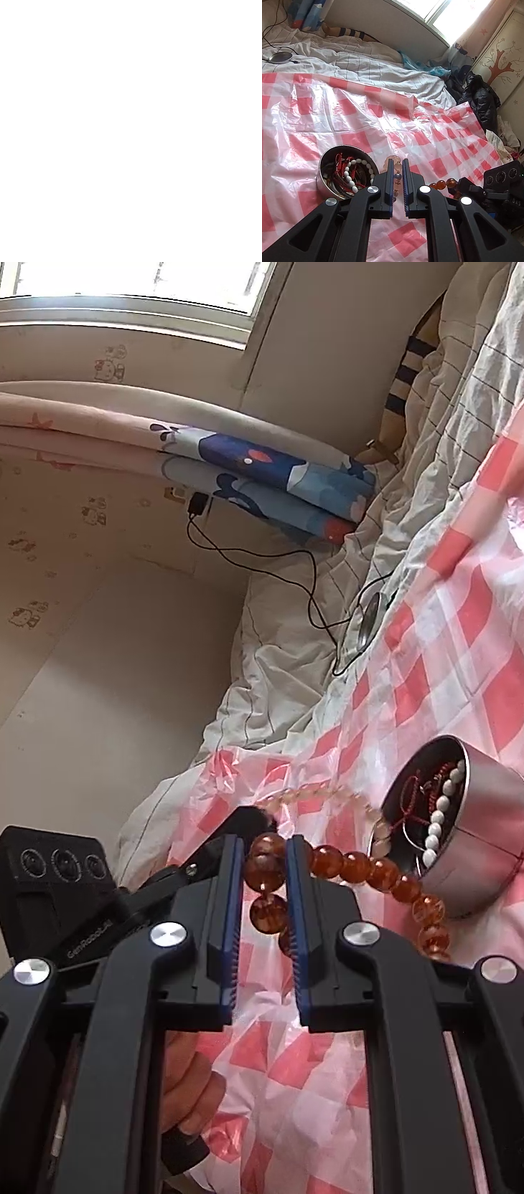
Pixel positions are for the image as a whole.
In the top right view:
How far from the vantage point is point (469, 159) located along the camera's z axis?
497 millimetres

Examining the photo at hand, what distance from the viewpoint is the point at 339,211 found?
0.210 ft

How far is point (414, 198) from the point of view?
75 mm

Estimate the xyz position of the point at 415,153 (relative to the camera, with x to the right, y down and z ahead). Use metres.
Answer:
(0.058, 0.059, 0.343)

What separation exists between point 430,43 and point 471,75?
0.493 meters

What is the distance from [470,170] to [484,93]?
71.2 centimetres

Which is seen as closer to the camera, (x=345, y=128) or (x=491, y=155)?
(x=345, y=128)

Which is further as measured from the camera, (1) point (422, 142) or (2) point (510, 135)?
(2) point (510, 135)

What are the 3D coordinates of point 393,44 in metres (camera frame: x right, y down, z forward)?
(-0.003, -0.700, 0.940)

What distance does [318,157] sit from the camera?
21.2 cm

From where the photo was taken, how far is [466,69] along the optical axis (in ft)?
3.643

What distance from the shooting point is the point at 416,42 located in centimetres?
99.3

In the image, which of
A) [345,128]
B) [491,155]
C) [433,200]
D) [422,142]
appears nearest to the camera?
[433,200]

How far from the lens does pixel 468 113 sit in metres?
0.723

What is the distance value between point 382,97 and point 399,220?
0.363 meters

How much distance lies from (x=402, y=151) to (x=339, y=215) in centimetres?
27.0

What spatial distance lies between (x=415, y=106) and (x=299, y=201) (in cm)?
52.8

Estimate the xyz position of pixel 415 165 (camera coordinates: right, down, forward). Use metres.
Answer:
(0.053, 0.083, 0.313)

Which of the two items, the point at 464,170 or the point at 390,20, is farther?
the point at 390,20

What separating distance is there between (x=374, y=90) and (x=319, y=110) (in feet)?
0.666

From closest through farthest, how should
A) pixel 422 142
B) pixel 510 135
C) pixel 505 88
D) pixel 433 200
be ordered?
1. pixel 433 200
2. pixel 422 142
3. pixel 510 135
4. pixel 505 88

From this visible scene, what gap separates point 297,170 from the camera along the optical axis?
0.550 ft

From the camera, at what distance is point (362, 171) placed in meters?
0.229
